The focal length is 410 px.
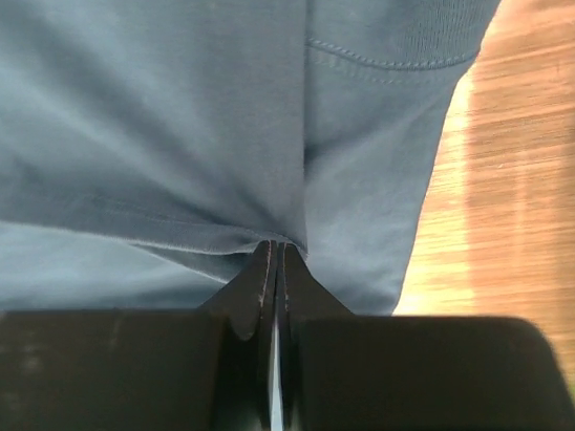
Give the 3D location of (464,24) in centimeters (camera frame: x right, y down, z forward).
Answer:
(5.4, -5.8, 12.2)

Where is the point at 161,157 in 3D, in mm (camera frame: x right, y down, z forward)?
(-50, -23, 163)

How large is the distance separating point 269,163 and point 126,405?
13.1cm

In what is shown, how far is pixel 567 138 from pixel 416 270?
7.8 cm

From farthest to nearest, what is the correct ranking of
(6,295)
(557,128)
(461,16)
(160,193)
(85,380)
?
(6,295)
(160,193)
(557,128)
(461,16)
(85,380)

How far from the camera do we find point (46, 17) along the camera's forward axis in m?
0.14

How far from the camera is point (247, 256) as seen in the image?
18.2 centimetres

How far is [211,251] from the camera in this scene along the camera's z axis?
0.17m

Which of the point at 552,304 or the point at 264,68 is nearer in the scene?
the point at 264,68

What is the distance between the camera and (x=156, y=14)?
0.13 m

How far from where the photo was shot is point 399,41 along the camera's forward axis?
5.10 inches

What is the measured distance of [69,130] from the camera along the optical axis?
161 millimetres

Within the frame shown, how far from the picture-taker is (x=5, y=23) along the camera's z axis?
0.14 meters

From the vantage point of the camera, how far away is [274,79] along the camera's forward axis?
14.1cm

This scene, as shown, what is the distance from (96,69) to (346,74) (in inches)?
3.56

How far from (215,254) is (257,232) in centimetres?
2.4

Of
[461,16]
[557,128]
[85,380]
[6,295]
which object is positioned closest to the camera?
[85,380]

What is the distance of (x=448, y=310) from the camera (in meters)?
0.20

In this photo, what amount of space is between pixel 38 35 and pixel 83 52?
0.65 inches

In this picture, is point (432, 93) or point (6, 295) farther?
point (6, 295)

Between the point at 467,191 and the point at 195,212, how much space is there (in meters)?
0.11

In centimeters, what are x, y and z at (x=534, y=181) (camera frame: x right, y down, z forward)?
(9.4, -1.3, 15.5)

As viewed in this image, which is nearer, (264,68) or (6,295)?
(264,68)
